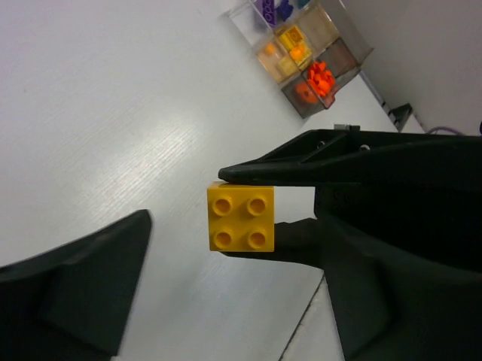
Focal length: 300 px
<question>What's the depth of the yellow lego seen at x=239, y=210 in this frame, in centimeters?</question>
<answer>14.2</answer>
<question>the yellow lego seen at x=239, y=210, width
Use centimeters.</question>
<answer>3.1</answer>
